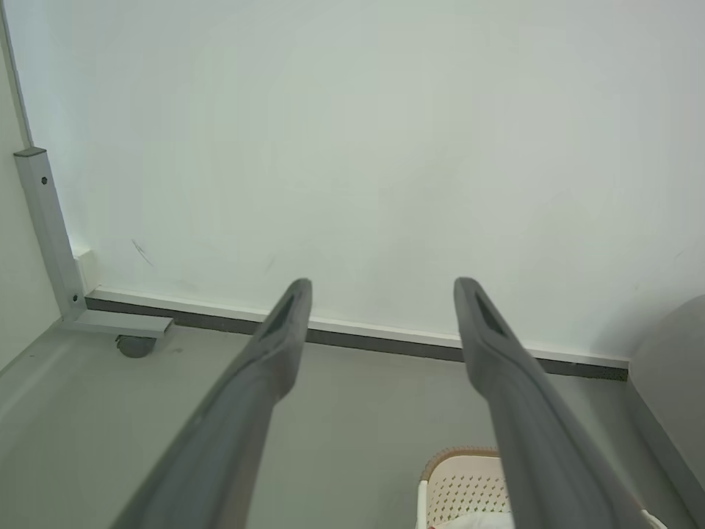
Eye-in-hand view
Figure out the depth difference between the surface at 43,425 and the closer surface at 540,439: The surface at 43,425 is 51.9 cm farther back.
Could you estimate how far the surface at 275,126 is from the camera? 63.2 cm, roughly.
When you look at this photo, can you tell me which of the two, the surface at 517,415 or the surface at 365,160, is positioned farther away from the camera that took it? The farther one is the surface at 365,160.
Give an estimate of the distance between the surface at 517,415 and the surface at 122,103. They're about 77.1 cm apart.
